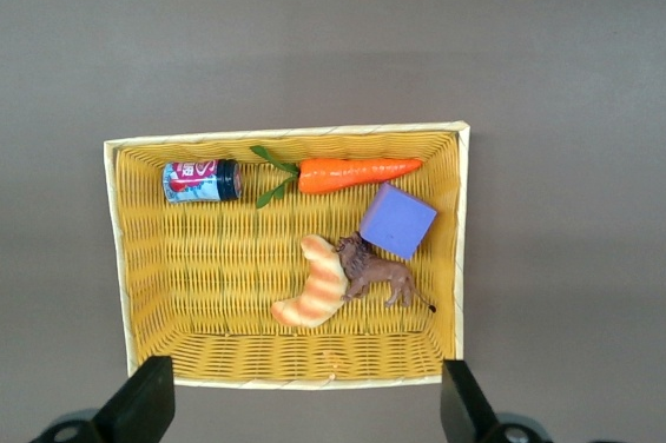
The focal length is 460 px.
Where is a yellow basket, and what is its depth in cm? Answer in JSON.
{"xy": [204, 266], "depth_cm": 56.5}
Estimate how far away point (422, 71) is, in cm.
52.6
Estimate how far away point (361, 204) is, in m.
0.545
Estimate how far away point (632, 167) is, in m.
0.531
